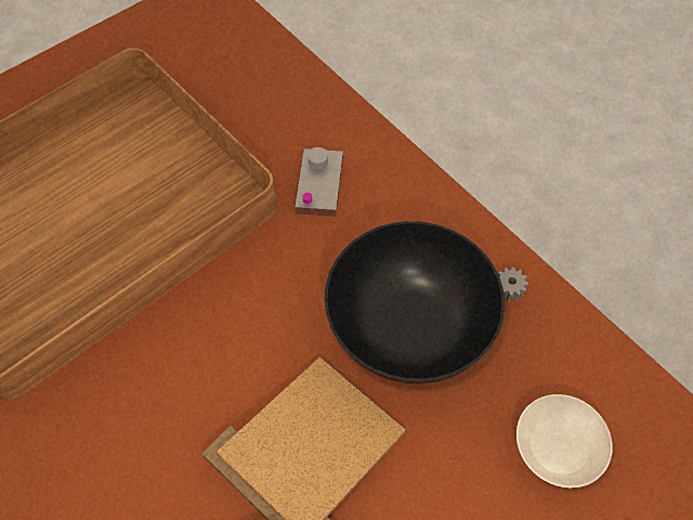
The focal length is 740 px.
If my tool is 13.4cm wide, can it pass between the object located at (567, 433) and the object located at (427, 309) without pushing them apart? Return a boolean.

false

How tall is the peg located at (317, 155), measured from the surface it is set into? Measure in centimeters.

approx. 1.2cm

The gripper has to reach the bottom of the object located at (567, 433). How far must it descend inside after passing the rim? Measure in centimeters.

approx. 1.8cm

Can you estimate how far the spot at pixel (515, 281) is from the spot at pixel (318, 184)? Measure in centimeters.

approx. 24.5cm

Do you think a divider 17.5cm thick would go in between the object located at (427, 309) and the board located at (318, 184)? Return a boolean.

false

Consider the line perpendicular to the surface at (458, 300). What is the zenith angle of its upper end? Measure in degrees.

approx. 38°

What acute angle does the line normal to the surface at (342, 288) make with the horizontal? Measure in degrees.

approx. 30°

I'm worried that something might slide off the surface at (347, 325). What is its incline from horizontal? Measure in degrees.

approx. 52°

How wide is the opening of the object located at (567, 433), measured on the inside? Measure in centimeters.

approx. 8.4cm

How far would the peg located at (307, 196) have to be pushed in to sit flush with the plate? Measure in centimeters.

approx. 0.6cm

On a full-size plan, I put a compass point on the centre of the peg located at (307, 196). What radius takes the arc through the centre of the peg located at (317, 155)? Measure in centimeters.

approx. 5.5cm

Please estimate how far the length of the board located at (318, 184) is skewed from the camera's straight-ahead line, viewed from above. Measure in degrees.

approx. 7°

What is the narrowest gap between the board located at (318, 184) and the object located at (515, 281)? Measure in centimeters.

approx. 19.1cm

